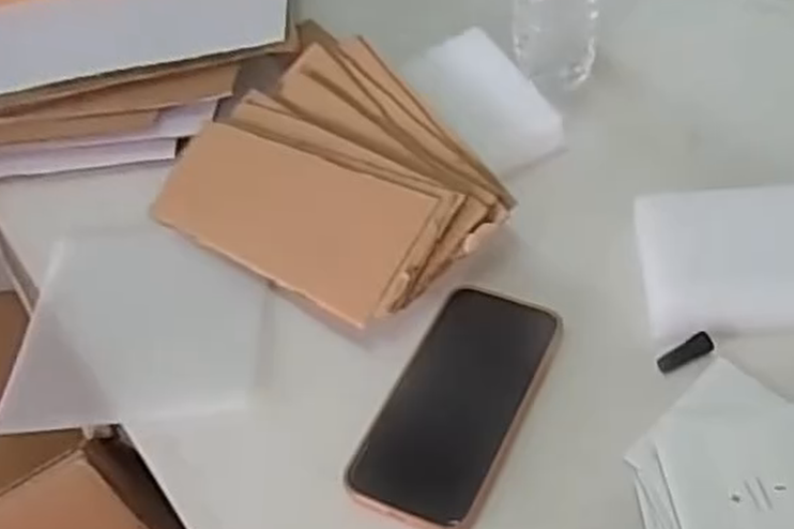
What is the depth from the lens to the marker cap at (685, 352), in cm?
49.3
